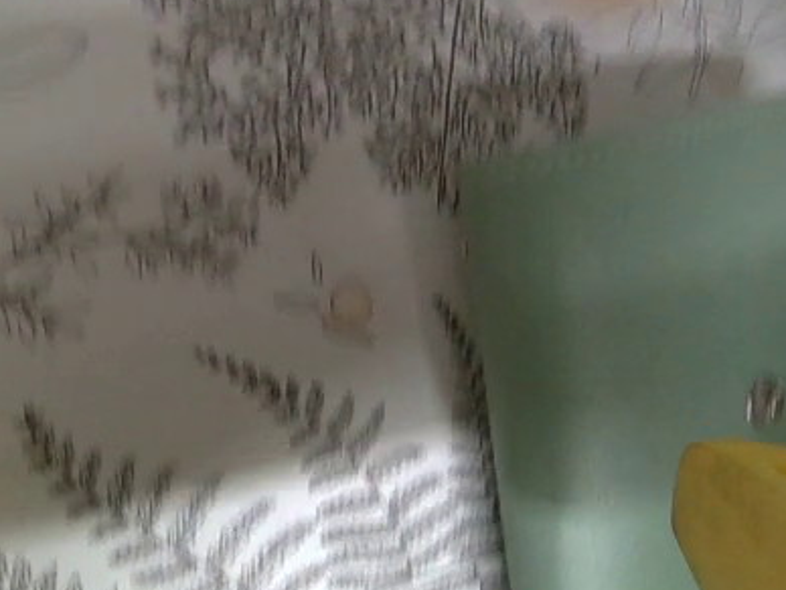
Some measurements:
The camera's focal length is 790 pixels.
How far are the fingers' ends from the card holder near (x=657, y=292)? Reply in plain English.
The gap from the gripper tips to the card holder near (x=657, y=292) is around 0.067 metres.
